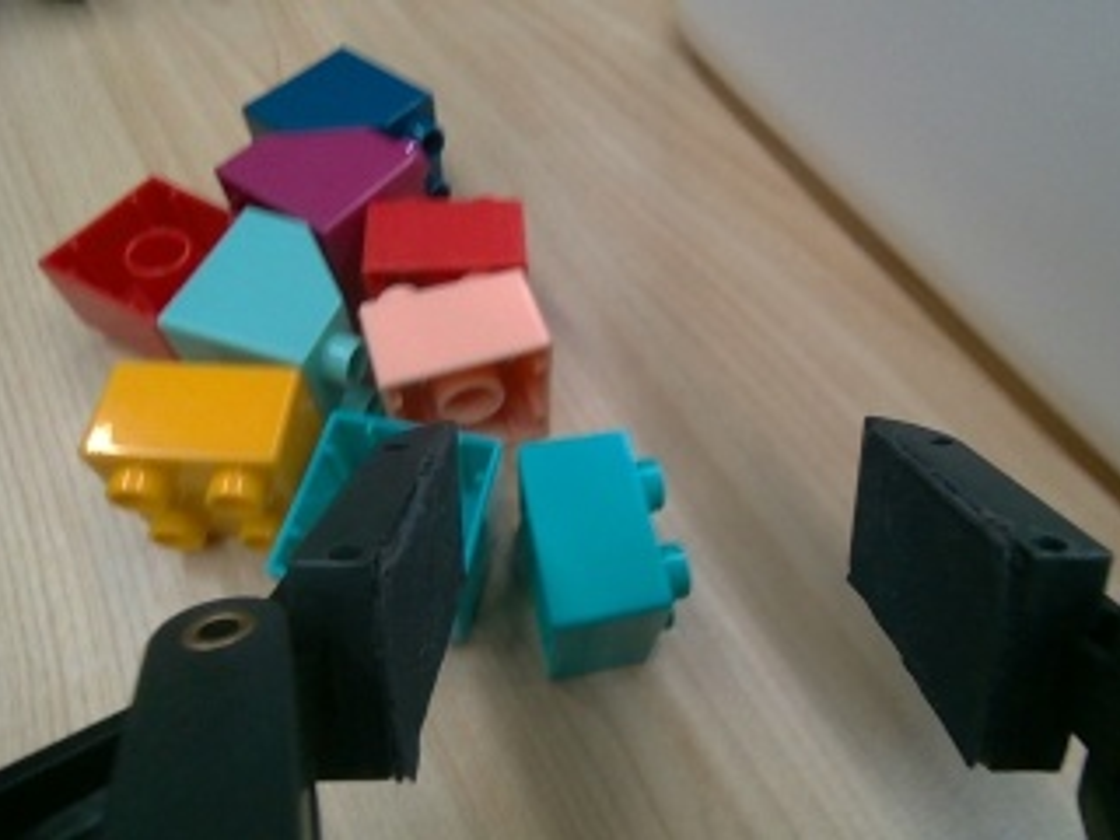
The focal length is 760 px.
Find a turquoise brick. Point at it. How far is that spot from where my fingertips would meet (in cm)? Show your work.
Where the fingertips would meet: at (657, 478), depth ≈ 11.2 cm
Turquoise brick: at (610, 575), depth ≈ 11.4 cm
Forward = object depth − fingertip depth = 11.4 − 11.2 = 0.2 cm
Right of the fingertips ≈ -0.7 cm
Down from the fingertips ≈ 1.5 cm
Total distance = √(forward² + right² + down²) = √(0.2² + (-0.7)² + 1.5²) = 1.7 cm
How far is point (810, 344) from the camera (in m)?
0.181
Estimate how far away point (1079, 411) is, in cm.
15.7
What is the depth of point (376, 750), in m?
0.072
